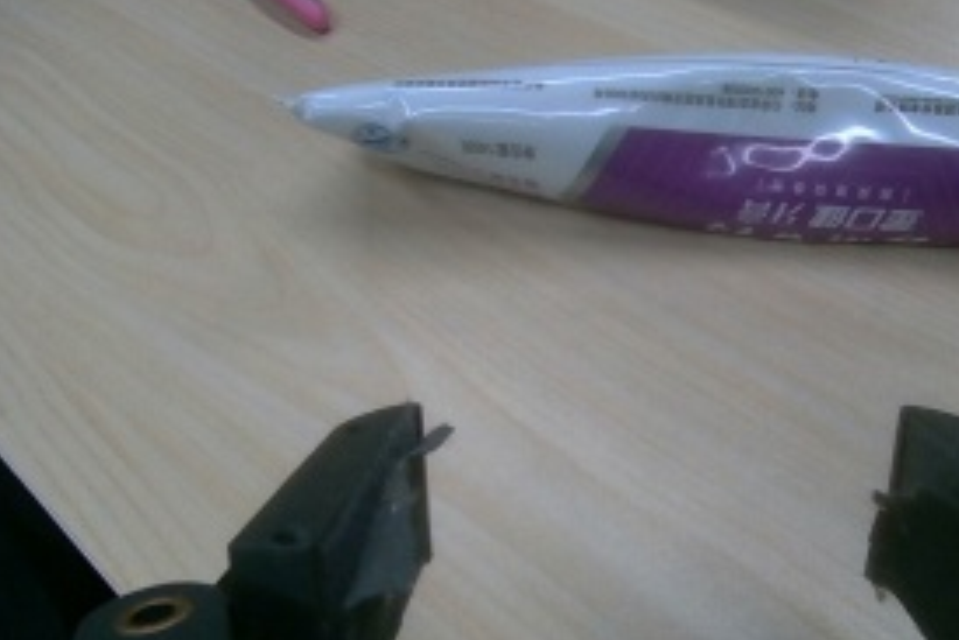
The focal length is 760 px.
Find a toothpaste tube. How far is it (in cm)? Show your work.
Pixel: (806, 148)
Edge pixels: (774, 235), (778, 57)
Span in the image = sqrt((778 - 774)^2 + (235 - 57)^2) = 178 px
Physical span: about 3.6 cm
Depth = focal length * physical span / span in the image = 760 * 3.6 / 178 = 15.4 cm
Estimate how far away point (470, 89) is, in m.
0.16
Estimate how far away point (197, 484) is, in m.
0.15
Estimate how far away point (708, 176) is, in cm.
16.2
